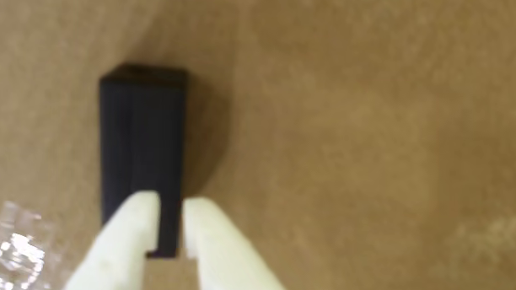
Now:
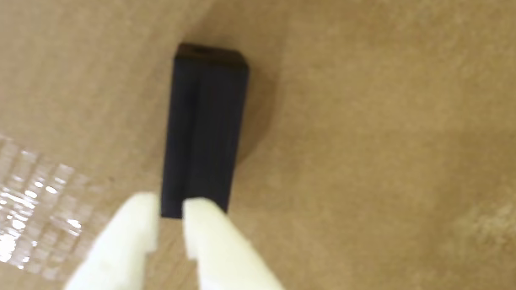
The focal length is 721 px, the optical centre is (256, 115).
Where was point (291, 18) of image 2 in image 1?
[239, 30]
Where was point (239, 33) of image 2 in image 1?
[184, 49]
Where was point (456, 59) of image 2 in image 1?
[424, 63]
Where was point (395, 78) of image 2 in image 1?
[358, 88]
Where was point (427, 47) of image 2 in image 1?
[390, 52]
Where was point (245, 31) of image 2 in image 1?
[191, 47]
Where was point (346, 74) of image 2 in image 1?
[305, 86]
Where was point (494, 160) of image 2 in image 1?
[479, 171]
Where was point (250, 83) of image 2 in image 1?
[201, 102]
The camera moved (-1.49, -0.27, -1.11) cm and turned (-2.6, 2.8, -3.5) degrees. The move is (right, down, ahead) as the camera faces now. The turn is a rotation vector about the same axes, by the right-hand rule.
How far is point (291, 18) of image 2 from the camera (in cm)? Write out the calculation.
In image 1: (239, 30)
Lens distortion: small
With the camera's turn undone = (239, 30) rotated by (2.6, -2.8, 3.5) degrees = (210, -6)
Parallax in x = 210 - 291 = -81 px
Pixels from centre = 210 - 256 = -46 px
Depth = (focal length * move right - pixels from centre * move ahead) / parallax = (721 * (-1.49) - (-46) * (-1.11)) / (-81) = (-1074.29 - 51.06) / (-81) = -1125.35 / (-81) = 13.9 cm
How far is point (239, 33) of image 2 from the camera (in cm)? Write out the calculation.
In image 1: (184, 49)
Lens distortion: small
With the camera's turn undone = (184, 49) rotated by (2.6, -2.8, 3.5) degrees = (153, 10)
Parallax in x = 153 - 239 = -86 px
Pixels from centre = 153 - 256 = -103 px
Depth = (focal length * move right - pixels from centre * move ahead) / parallax = (721 * (-1.49) - (-103) * (-1.11)) / (-86) = (-1074.29 - 114.33) / (-86) = -1188.62 / (-86) = 13.8 cm
